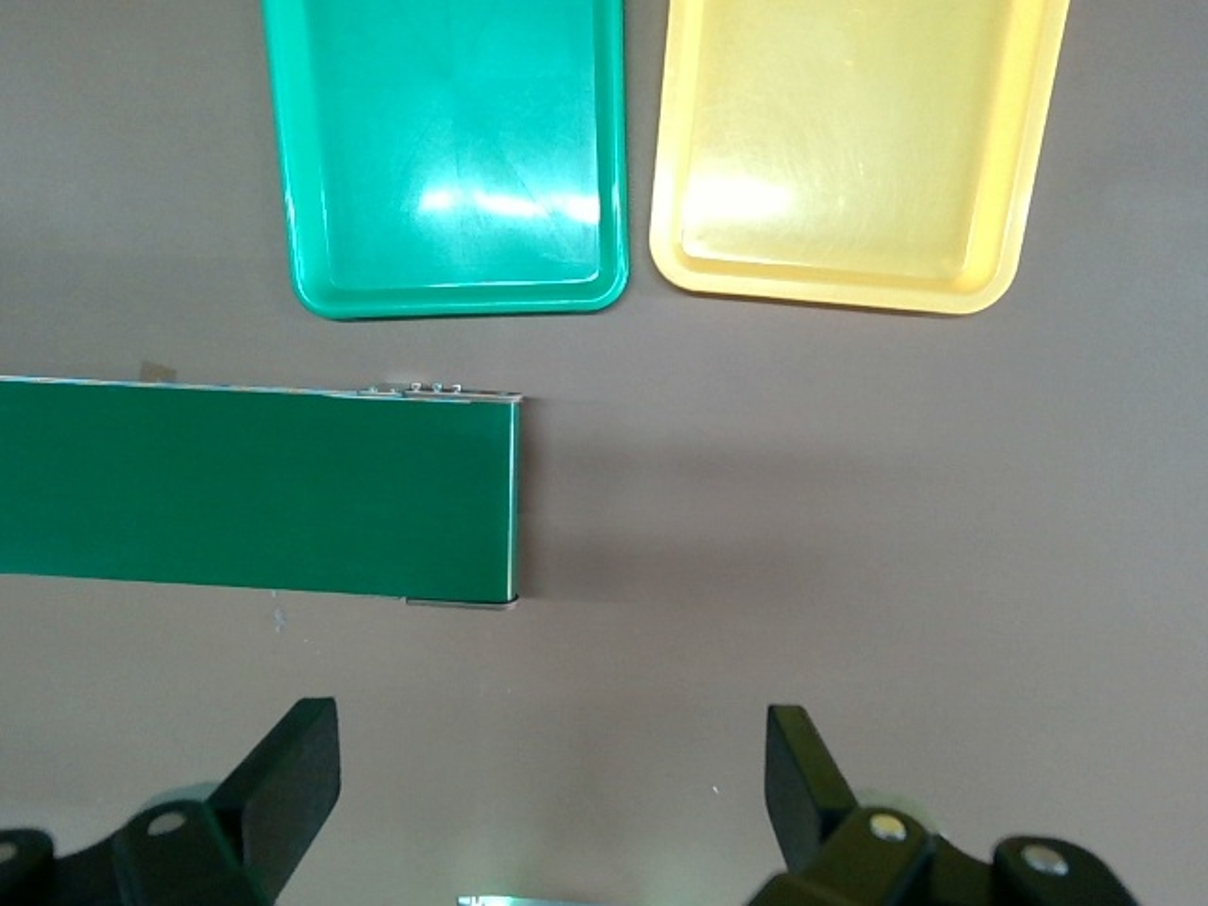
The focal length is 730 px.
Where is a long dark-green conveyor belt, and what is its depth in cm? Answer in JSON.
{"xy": [255, 486], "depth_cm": 53.0}
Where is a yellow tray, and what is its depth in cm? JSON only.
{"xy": [848, 153], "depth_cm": 53.4}
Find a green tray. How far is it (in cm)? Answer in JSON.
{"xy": [455, 153], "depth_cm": 54.6}
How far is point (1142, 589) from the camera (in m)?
0.594
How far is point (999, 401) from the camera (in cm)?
56.8
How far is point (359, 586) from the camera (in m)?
0.543
